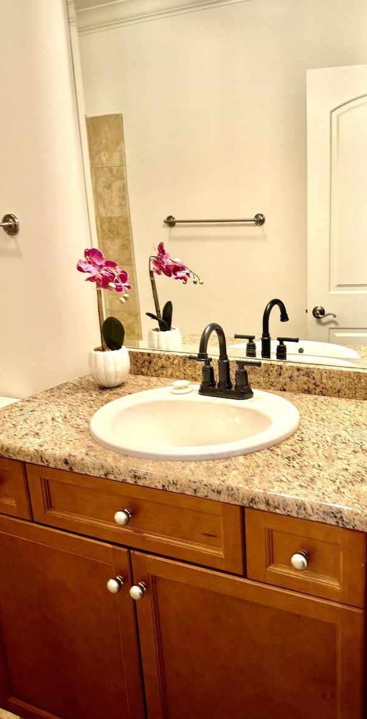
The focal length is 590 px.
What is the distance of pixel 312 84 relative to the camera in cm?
136

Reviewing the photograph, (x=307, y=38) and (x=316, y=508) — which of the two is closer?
(x=316, y=508)

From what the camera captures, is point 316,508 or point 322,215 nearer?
point 316,508

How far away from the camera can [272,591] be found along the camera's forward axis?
1033 millimetres

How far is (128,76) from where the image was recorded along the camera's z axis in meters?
1.60

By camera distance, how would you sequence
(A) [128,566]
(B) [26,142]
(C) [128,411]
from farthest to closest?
(B) [26,142] > (C) [128,411] > (A) [128,566]

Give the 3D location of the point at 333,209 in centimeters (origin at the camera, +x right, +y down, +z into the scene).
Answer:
(35, -35, 138)

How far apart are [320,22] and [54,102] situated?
761mm

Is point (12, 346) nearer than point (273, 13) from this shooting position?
No

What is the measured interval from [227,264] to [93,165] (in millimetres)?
510

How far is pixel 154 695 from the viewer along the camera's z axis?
1.25 metres

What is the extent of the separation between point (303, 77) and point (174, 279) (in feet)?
1.97

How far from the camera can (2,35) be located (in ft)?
5.57

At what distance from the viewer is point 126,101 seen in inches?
63.6

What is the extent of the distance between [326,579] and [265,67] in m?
1.14

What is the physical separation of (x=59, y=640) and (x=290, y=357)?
882mm

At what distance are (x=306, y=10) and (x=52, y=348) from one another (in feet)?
3.79

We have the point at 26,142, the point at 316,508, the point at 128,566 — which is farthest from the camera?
the point at 26,142

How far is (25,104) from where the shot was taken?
1711 mm

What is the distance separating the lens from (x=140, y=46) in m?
1.57

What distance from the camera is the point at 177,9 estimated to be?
1.49 metres

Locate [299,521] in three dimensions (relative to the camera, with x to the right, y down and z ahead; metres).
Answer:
(0.19, 0.27, 0.97)

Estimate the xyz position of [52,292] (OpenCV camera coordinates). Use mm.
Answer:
(-404, -206, 1818)
